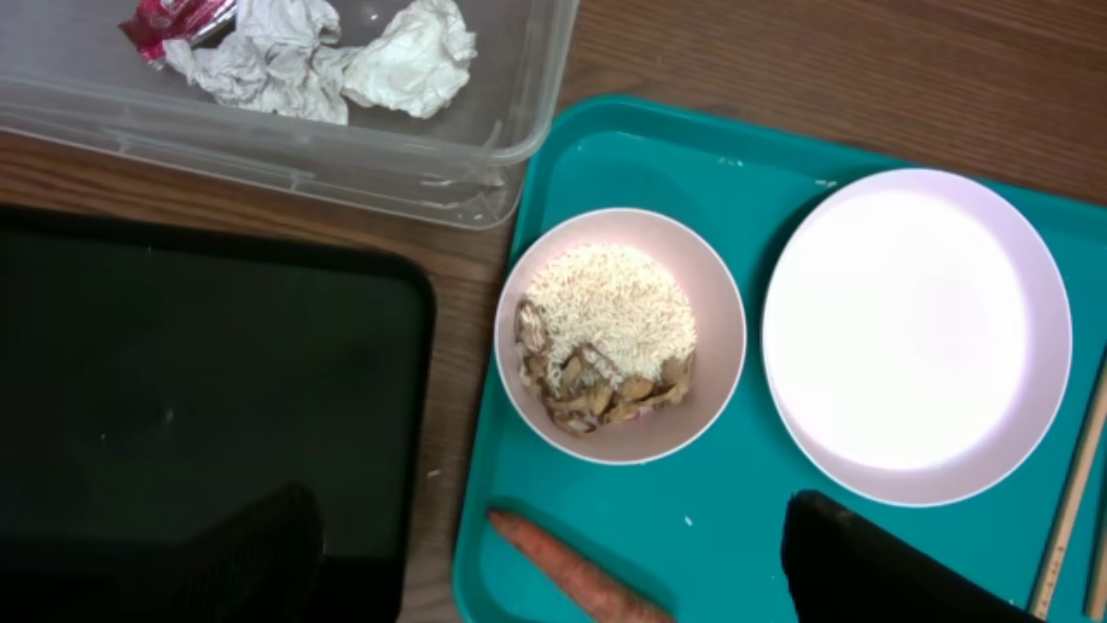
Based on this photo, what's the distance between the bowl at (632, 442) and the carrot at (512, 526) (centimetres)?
approx 7.8 centimetres

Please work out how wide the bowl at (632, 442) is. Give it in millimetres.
Maybe 120 millimetres.

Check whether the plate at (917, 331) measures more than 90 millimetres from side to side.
yes

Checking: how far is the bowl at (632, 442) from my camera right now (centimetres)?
Maybe 27.6 centimetres.

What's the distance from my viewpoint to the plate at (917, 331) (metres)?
It's 0.329 metres away.

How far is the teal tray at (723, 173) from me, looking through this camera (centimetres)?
31.9 centimetres from the camera.

